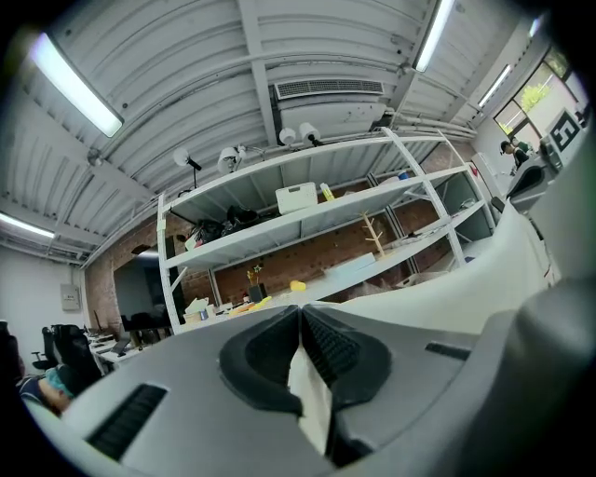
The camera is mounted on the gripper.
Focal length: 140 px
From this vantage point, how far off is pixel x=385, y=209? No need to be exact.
About 139 centimetres.
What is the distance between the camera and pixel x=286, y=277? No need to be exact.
Maybe 132 centimetres.
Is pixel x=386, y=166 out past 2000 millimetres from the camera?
No
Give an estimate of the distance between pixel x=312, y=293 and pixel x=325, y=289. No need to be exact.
Approximately 7 centimetres.
